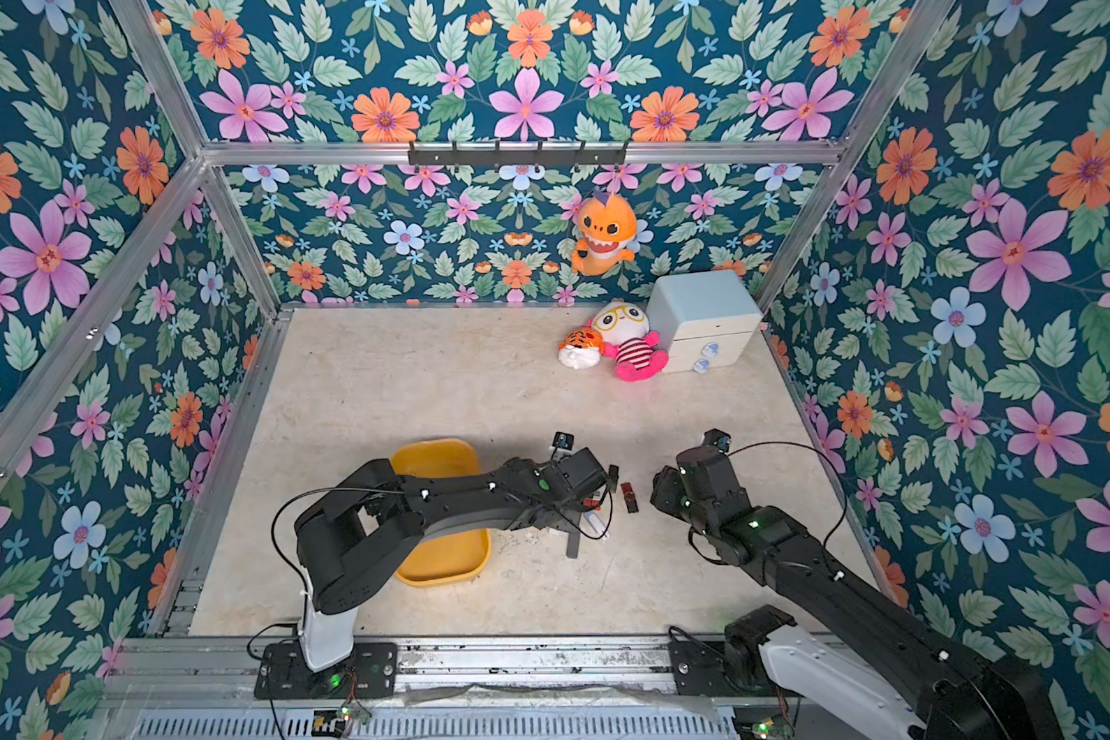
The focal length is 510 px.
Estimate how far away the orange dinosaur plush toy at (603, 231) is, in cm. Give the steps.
Edges: (603, 189), (603, 273)
Real size ≈ 17.3 cm
Apparent size = 273 - 189 = 84 px
Depth = focal length · real size / apparent size = 510 · 17.3 / 84 = 105.0 cm
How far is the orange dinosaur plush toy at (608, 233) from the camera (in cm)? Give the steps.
Edges: (581, 233), (636, 233)
Real size ≈ 10.6 cm
Apparent size = 636 - 581 = 55 px
Depth = focal length · real size / apparent size = 510 · 10.6 / 55 = 98.3 cm
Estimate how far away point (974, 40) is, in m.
0.720
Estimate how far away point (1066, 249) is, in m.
0.607
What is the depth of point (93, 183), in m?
0.730
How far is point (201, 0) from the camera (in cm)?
77.5
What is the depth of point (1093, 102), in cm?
57.9
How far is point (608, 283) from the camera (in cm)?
122.3
